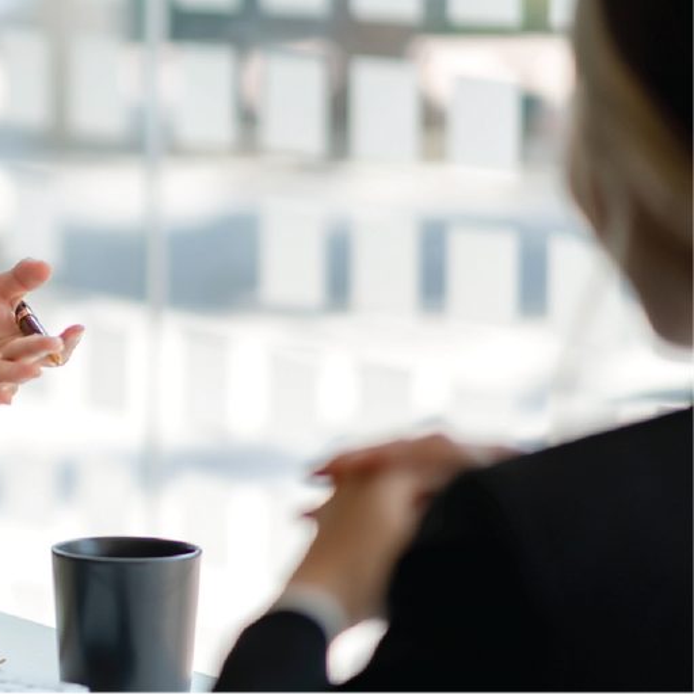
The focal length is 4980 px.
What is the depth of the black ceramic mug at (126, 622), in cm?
312.6
